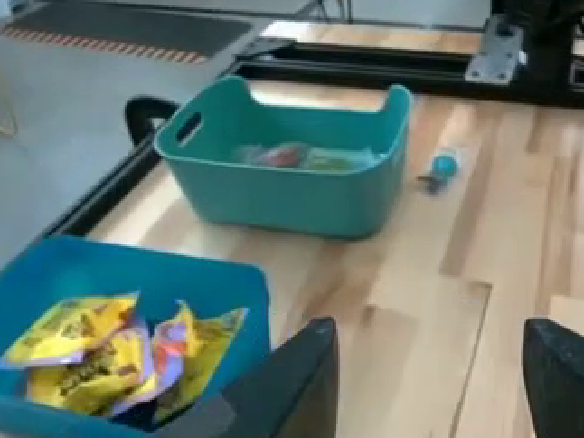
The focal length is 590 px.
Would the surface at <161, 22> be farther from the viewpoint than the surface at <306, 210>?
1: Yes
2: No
1
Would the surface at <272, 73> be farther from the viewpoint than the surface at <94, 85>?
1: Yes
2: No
2
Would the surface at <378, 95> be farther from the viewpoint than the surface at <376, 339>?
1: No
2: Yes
2
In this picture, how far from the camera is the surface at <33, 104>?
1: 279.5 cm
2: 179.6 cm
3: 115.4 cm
1
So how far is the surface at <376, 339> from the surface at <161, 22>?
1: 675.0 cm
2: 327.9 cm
2
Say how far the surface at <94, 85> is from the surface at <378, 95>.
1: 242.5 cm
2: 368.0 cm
1
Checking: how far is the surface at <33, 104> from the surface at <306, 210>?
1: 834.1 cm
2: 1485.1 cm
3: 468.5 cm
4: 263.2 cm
4
